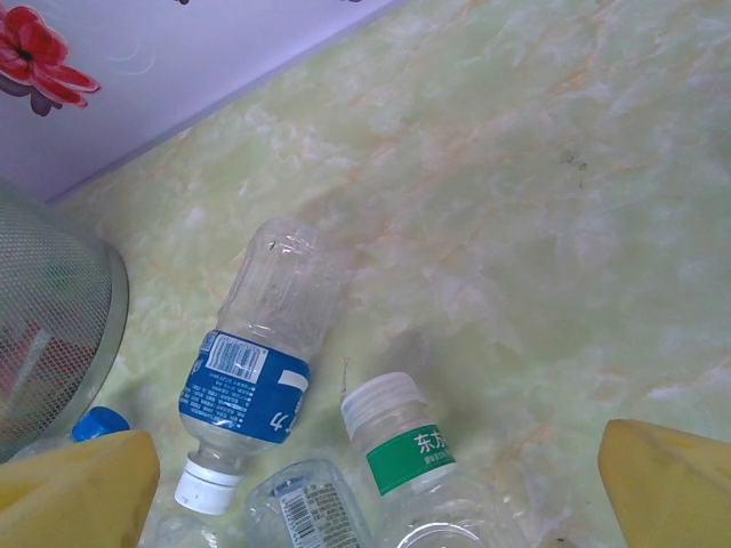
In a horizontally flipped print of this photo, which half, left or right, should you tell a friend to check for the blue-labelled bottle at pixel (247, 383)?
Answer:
Right
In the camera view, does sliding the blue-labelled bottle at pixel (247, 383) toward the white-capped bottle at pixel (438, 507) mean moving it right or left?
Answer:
Right
